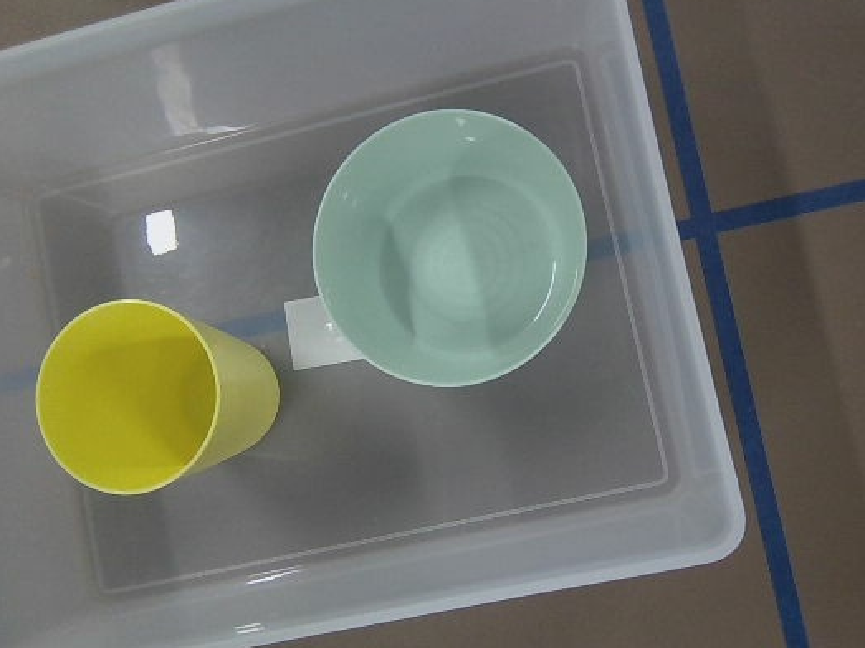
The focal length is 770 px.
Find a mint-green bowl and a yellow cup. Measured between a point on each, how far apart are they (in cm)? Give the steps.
Mint-green bowl: pixel (450, 230), depth ~ 37.6 cm
Yellow cup: pixel (152, 395), depth ~ 35.8 cm
Gap in the image plane ~ 15.8 cm
Depth gap = 37.6 - 35.8 = 1.8 cm
Straight-line distance = sqrt(gap in the image plane**2 + depth gap**2) = sqrt(15.8**2 + 1.8**2) = 15.9 cm
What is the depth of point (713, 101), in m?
0.368
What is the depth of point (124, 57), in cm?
31.1
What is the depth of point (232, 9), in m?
0.295
